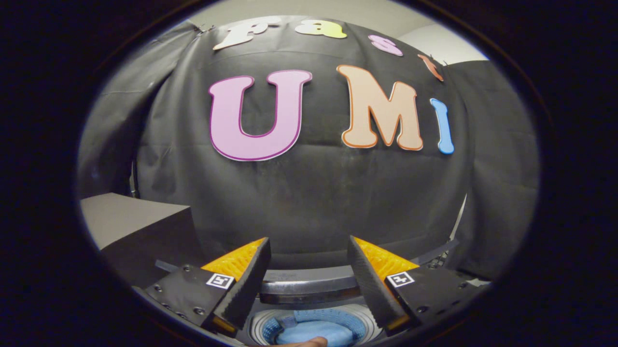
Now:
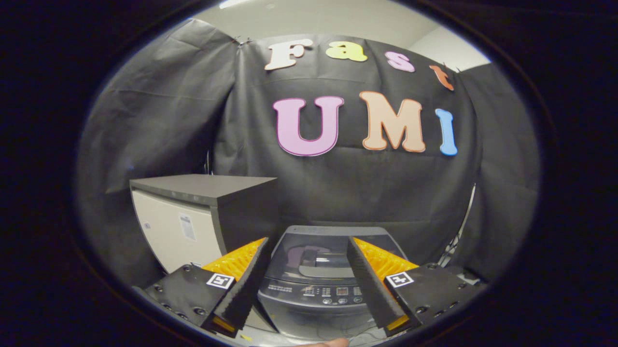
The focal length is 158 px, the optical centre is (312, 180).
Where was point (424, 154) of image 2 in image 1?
[421, 153]
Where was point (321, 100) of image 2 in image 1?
[277, 76]
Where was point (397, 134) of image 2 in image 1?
[390, 125]
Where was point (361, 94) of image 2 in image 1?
[339, 68]
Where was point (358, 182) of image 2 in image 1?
[335, 198]
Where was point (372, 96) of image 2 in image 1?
[354, 72]
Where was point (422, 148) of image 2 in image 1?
[419, 146]
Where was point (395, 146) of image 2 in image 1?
[388, 143]
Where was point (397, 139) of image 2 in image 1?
[390, 132]
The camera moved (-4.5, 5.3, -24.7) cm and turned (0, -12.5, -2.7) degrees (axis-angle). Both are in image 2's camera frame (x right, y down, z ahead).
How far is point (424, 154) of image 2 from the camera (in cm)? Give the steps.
Match in image 1: (421, 153)
Lens distortion: too large to triangulate
Estimated depth ≈ 62.0 cm
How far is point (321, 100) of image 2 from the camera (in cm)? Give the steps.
Match in image 1: (277, 76)
Lens distortion: too large to triangulate
Estimated depth ≈ 62.1 cm
